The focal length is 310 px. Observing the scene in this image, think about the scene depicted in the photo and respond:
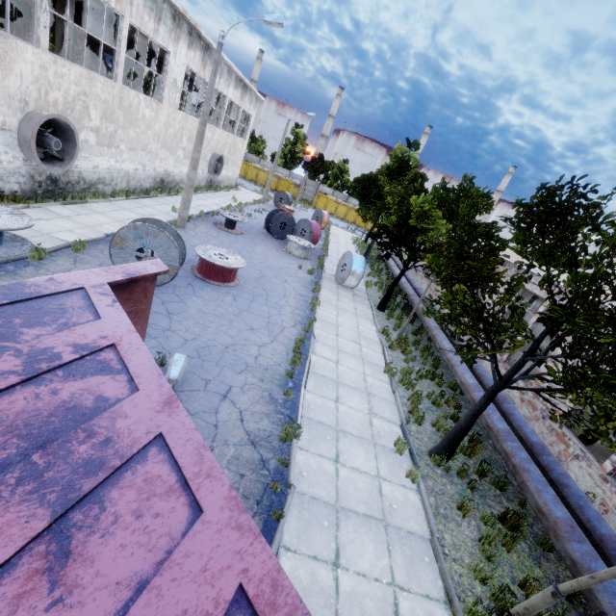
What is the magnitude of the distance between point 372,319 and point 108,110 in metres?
16.3

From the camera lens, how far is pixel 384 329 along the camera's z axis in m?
14.2

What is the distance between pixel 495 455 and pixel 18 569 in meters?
10.9

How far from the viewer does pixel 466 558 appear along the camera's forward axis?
593 cm

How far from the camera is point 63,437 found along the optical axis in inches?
80.6

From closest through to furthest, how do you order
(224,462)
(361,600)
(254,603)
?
(254,603) < (361,600) < (224,462)

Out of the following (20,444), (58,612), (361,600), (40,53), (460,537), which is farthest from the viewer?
(40,53)

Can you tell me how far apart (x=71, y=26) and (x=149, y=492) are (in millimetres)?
21653

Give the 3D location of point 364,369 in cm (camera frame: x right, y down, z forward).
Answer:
(198, 215, 1084)

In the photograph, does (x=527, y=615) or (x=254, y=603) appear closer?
(x=254, y=603)

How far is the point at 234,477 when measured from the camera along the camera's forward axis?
5605mm

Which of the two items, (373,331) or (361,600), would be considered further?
(373,331)

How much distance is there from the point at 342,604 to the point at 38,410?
4965 millimetres

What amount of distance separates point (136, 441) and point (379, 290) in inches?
758

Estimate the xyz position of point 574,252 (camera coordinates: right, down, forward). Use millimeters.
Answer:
(5066, -1054, 5863)

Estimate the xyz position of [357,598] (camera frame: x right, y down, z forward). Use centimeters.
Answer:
(75, 441, 468)

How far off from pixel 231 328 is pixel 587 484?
447 inches

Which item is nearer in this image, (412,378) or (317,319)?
(412,378)

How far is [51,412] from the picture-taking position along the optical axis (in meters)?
2.20

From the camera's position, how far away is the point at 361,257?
58.7 feet

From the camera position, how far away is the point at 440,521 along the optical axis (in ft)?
21.2

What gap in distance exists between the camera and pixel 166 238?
9547mm

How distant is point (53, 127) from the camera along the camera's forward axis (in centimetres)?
1274
